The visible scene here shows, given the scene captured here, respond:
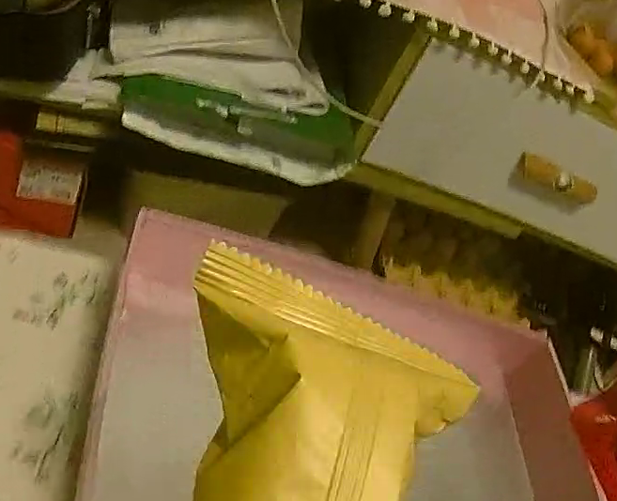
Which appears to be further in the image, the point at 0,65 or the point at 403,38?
the point at 403,38

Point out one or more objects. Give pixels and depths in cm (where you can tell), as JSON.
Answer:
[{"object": "yellow snack bag", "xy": [307, 465], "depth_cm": 12.7}, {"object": "pink box", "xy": [130, 343]}]

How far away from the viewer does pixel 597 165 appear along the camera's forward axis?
81.5cm

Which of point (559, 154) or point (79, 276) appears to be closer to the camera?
point (79, 276)

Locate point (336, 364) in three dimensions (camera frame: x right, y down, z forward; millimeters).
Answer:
(6, 23, 139)

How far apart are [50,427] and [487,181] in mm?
656

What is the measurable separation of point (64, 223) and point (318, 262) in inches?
20.68

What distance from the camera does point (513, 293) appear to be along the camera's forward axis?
1090mm

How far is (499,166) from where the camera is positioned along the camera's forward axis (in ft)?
2.662

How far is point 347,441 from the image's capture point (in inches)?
5.16

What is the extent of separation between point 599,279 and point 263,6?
63.5cm

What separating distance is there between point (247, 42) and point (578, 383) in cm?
67.4

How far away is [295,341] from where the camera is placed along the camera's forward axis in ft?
0.465

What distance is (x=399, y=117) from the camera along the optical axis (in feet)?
2.497

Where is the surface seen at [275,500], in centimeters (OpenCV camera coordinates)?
(-0.6, 4.6, 12.3)

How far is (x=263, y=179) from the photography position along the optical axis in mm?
752

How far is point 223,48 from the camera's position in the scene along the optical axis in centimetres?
71.9

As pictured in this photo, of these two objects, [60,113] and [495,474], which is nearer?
[495,474]
